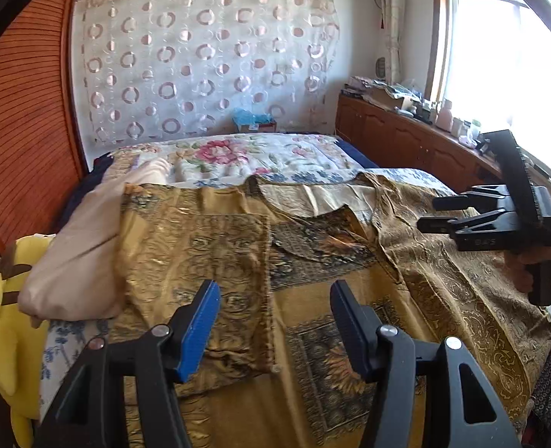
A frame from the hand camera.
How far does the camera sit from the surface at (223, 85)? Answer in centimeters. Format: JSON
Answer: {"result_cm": 166.7}
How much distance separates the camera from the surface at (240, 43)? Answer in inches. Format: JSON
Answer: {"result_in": 57.9}
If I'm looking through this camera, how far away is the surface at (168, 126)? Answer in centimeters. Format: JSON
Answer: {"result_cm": 171.0}
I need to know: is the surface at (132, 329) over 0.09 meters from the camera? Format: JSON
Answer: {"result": true}
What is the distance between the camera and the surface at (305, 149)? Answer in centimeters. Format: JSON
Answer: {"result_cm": 123.0}
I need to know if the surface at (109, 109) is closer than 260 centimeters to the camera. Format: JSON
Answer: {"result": true}
